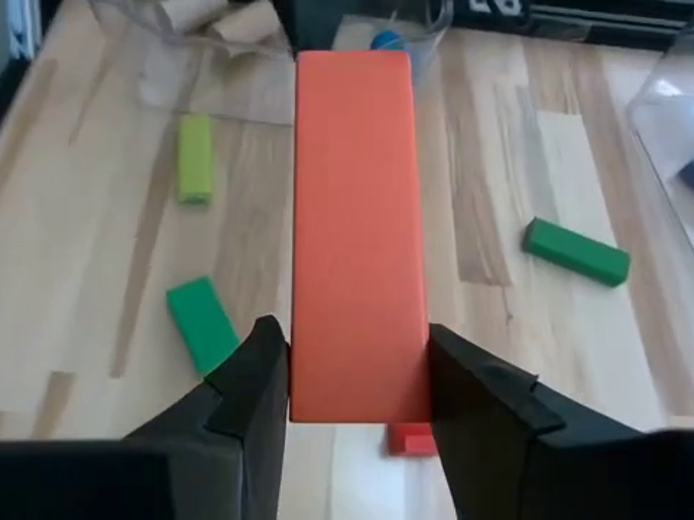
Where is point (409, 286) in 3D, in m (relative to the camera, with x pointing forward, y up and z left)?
(0.102, -0.006, -0.013)

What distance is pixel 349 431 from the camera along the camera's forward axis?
287 millimetres

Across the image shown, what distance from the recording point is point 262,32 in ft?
1.34

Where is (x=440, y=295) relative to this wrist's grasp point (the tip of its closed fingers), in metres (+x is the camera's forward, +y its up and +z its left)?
(0.230, -0.006, -0.063)

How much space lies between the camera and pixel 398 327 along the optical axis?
0.10 metres

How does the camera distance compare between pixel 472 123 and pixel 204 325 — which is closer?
pixel 204 325

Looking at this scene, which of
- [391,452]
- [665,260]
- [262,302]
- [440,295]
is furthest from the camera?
[665,260]

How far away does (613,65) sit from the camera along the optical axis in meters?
0.49

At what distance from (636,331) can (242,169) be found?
315 millimetres

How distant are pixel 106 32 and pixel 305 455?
15.89 inches

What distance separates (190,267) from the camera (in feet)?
1.05

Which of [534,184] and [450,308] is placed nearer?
[450,308]

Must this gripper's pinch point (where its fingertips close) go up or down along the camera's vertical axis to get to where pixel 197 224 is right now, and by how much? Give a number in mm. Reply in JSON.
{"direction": "up", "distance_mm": 45}

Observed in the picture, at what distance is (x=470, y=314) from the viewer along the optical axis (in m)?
0.34

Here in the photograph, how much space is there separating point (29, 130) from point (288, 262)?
23.6cm

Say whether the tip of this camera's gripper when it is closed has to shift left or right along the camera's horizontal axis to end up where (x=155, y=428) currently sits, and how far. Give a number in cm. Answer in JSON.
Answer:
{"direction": "left", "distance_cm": 2.8}

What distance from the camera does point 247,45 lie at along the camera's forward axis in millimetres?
406

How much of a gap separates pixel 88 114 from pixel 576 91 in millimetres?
441

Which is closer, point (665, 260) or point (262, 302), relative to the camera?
point (262, 302)

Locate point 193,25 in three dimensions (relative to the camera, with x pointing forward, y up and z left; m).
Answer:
(0.406, 0.209, 0.137)

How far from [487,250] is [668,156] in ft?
0.69

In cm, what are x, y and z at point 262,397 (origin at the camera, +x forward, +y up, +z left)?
(7.2, -2.1, 1.3)

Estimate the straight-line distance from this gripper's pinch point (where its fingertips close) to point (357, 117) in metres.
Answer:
0.05

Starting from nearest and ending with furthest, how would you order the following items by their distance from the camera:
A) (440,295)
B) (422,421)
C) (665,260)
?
(422,421) < (440,295) < (665,260)

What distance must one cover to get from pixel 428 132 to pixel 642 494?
15.53 inches

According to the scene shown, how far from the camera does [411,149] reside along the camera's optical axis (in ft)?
0.36

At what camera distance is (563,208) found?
39.2 centimetres
